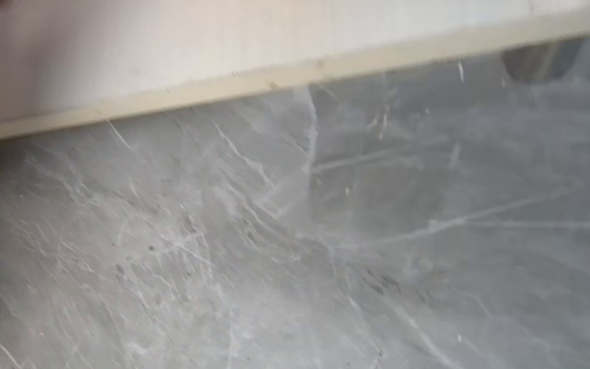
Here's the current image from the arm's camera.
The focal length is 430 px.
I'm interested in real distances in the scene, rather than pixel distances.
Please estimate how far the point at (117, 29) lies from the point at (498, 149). approx. 6.9 inches
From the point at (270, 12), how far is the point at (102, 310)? approx. 7.1 inches
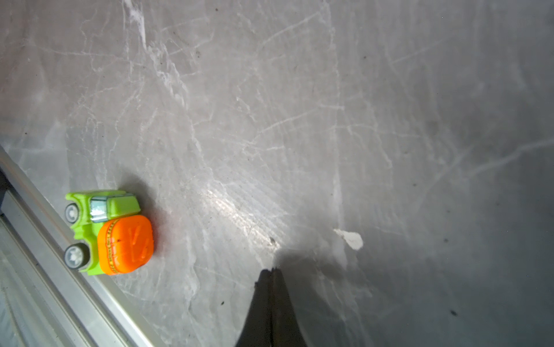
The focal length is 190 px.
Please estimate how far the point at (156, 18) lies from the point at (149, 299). approx. 7.0 inches
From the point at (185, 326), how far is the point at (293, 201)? approx. 4.0 inches
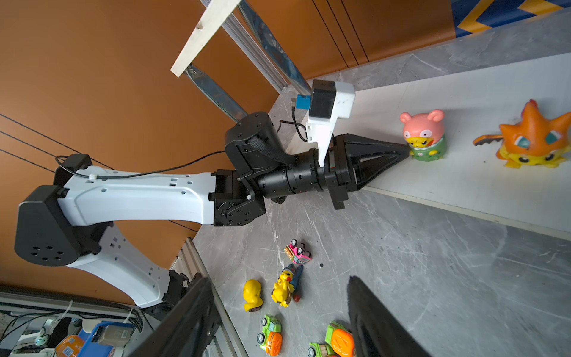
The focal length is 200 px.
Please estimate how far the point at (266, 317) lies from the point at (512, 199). approx. 14.5 inches
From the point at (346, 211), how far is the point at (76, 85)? approx. 30.5 inches
